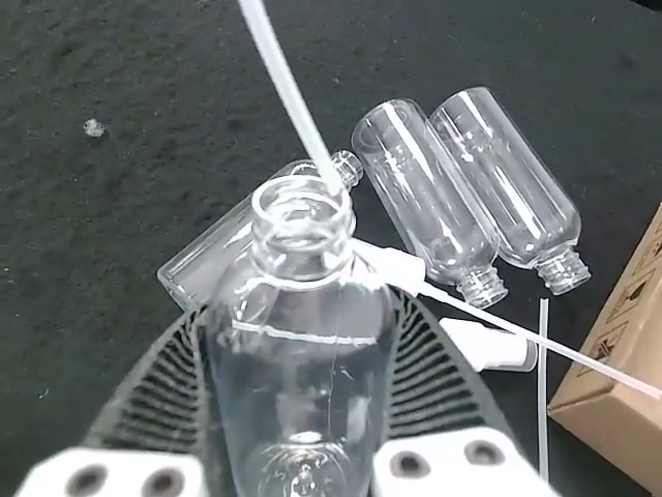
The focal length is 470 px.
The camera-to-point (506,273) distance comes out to 244 millimetres.
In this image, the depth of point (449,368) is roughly 98 millimetres.
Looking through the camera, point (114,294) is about 229 millimetres away.
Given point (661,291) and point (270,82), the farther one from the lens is point (270,82).
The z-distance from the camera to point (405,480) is 74 millimetres.
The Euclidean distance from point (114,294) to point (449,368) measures 184 millimetres.
